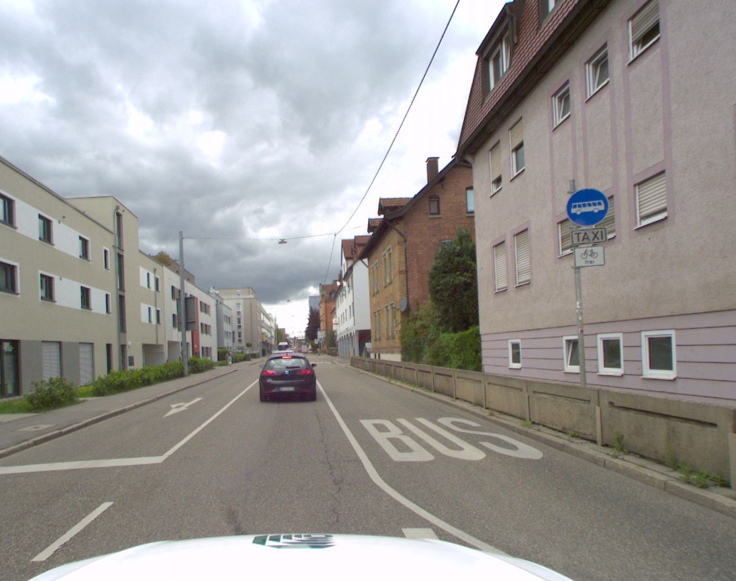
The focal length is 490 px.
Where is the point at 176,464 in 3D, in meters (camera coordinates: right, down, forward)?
(-2.71, 2.41, 6.35)

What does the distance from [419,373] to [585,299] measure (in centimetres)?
750

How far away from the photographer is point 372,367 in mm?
28141

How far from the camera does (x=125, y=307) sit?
3251 cm

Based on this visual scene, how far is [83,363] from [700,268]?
2719 cm

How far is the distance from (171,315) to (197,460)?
41634mm

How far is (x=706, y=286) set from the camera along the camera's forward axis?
26.6ft

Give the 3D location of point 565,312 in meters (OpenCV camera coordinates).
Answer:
(4.25, 0.55, 11.77)

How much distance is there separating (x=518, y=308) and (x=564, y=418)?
5981 mm

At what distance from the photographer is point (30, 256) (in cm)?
2046

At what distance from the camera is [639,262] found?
31.2 feet

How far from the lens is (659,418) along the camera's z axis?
629cm

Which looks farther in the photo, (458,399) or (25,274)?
(25,274)

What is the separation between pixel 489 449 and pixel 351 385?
1232 centimetres

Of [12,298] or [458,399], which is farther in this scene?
[12,298]

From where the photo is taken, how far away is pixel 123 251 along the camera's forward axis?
33.0 metres

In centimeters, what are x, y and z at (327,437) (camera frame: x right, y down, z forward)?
(-74, 256, 841)

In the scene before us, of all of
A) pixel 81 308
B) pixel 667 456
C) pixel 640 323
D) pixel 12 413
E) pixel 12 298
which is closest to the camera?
pixel 667 456

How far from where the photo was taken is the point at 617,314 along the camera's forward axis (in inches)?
395

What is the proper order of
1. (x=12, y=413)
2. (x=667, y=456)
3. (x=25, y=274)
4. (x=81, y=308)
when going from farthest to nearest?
(x=81, y=308) → (x=25, y=274) → (x=12, y=413) → (x=667, y=456)

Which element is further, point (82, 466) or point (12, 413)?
point (12, 413)

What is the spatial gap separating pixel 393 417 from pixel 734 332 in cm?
580

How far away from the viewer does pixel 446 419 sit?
10.5 metres
